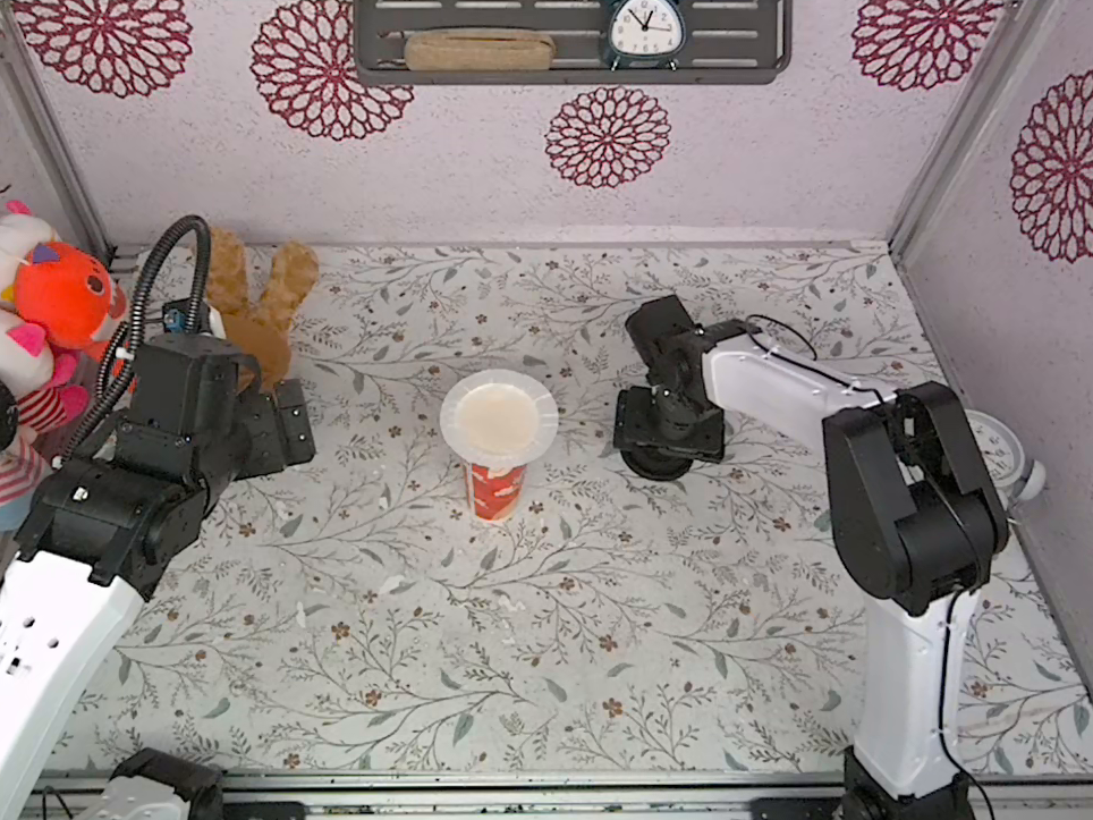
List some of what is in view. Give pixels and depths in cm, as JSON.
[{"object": "red white paper cup", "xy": [496, 495], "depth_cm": 89.9}, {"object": "teal alarm clock", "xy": [644, 23], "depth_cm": 91.4}, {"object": "pink white pig plush", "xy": [39, 377], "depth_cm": 88.9}, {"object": "orange red plush toy", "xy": [56, 282], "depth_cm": 88.8}]
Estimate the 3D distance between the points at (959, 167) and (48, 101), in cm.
120.1
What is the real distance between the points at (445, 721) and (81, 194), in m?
0.846
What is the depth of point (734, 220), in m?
1.264
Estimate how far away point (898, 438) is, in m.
0.596
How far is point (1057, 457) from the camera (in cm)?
95.6
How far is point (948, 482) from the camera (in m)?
0.558
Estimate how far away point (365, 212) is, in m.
1.240
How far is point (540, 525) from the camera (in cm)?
96.4
